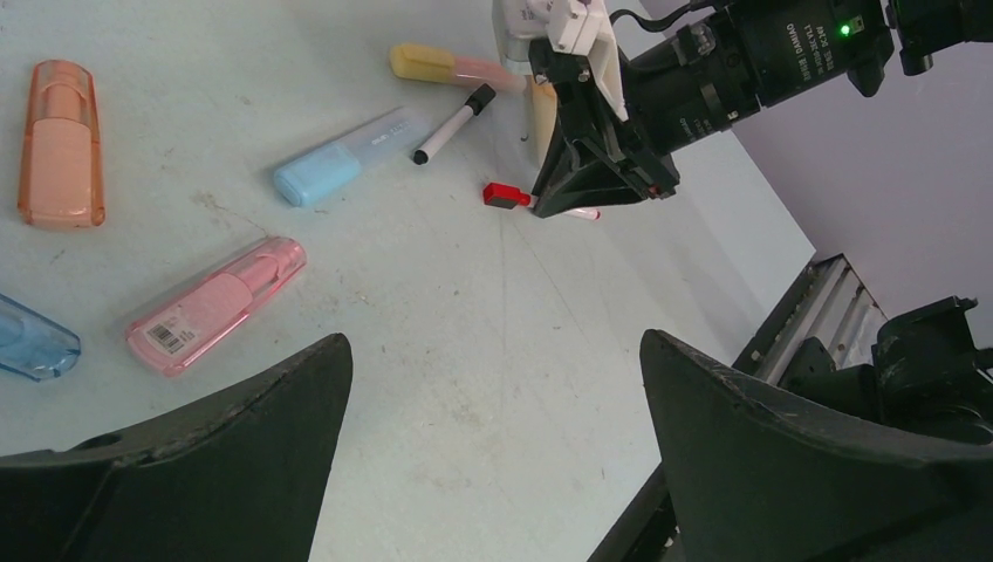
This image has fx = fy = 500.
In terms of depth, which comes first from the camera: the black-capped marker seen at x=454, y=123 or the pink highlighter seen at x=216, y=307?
The pink highlighter.
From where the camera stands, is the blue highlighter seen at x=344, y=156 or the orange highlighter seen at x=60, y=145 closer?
The orange highlighter.
